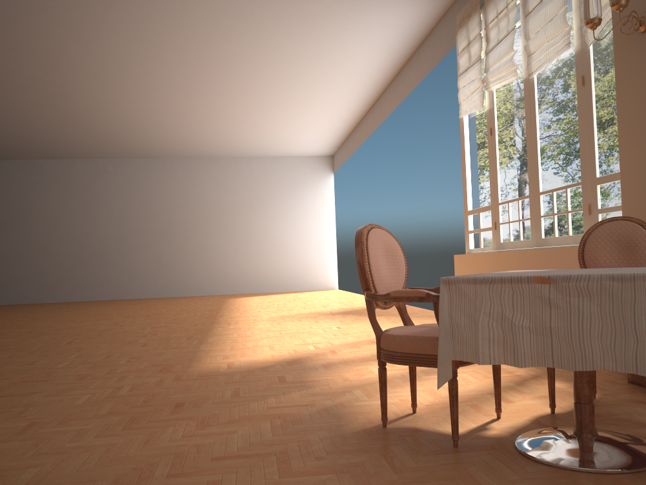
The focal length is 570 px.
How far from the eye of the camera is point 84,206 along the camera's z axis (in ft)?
52.9

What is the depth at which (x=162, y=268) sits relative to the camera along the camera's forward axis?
16335 millimetres

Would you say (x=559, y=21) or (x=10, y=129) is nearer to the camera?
(x=559, y=21)

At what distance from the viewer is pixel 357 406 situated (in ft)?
9.71

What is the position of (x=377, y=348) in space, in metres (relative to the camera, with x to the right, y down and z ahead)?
(0.24, 0.47, 2.56)

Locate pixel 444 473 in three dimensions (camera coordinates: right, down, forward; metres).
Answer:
(0.42, 0.80, 1.97)

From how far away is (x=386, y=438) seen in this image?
2403 mm

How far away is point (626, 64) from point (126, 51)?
23.8 ft

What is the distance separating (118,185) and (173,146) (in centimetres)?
245

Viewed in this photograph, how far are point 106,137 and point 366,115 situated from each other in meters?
6.27

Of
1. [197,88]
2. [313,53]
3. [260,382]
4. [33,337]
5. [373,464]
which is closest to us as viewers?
[373,464]

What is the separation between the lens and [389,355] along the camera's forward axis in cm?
244

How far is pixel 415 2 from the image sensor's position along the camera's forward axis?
728cm

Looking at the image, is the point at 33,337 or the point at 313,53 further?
the point at 313,53

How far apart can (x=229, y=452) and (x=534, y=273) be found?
1384 mm

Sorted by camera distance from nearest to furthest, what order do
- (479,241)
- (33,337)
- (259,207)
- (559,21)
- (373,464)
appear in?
(373,464) < (559,21) < (479,241) < (33,337) < (259,207)

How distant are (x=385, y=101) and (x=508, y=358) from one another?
9.38 meters

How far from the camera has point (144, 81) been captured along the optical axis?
985 centimetres

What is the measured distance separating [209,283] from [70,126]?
19.2 ft

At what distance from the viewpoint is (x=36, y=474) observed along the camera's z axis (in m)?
2.13

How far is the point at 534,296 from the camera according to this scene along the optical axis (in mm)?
1910

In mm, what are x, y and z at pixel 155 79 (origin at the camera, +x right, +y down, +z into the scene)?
(-2841, -2763, 9741)

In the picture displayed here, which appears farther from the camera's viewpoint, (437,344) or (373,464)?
(437,344)
